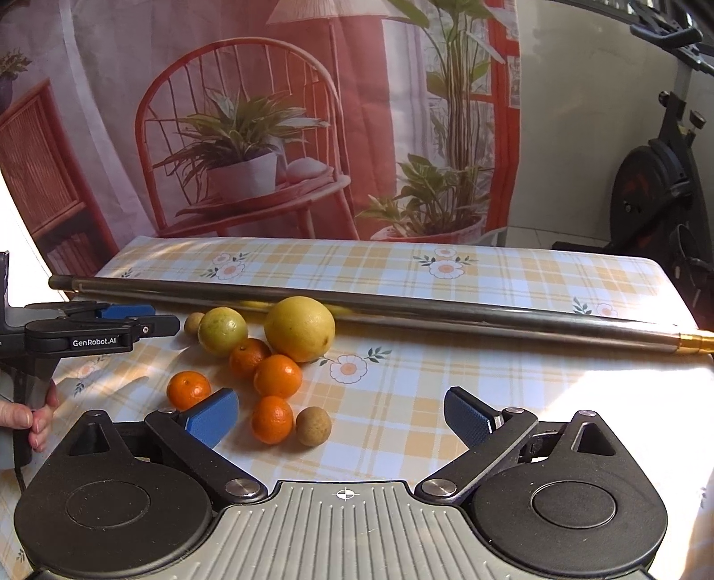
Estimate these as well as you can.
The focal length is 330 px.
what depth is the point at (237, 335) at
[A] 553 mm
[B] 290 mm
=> B
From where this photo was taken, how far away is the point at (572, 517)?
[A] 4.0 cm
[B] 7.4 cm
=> A
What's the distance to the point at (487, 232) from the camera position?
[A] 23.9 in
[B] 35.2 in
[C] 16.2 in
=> B
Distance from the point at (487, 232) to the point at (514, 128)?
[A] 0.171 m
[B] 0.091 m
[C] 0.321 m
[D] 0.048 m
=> C
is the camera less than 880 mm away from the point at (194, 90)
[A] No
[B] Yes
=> B
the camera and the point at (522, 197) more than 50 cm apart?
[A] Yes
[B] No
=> A
